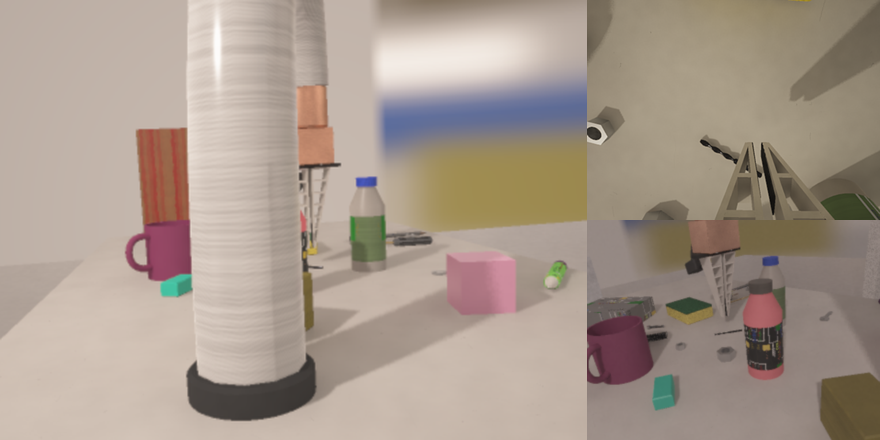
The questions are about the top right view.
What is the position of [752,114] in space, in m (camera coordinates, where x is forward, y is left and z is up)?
(0.120, -0.013, -0.003)

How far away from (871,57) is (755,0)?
7.9 cm

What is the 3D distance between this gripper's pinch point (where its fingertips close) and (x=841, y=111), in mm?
67

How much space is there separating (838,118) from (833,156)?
31mm

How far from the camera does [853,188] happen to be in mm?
128

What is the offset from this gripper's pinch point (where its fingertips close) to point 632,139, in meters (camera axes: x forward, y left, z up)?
(0.030, 0.090, 0.000)

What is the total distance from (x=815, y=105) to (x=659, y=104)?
10.8 centimetres

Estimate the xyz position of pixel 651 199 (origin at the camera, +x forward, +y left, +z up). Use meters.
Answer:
(0.149, 0.072, -0.077)

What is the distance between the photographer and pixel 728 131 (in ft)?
0.412

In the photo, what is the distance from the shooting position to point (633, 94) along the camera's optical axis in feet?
0.386

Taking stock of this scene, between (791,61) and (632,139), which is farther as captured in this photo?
(632,139)

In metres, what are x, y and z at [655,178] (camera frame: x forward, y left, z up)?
(0.141, 0.064, -0.056)

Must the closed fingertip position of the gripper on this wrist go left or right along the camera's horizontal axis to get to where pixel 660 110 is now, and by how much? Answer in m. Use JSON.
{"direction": "left", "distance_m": 0.065}

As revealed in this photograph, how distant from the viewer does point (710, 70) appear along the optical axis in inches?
4.37

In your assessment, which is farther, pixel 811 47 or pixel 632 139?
pixel 632 139

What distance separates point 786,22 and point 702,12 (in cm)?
4.9

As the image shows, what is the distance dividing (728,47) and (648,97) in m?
0.064

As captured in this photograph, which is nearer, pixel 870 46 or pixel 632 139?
pixel 870 46

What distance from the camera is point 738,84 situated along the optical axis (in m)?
0.114

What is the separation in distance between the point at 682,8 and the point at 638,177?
0.132 meters

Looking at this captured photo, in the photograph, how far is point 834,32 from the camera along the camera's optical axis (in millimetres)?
102

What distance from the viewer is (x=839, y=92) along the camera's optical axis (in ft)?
0.372

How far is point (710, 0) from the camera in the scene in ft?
0.321

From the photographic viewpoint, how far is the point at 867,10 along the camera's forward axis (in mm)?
97
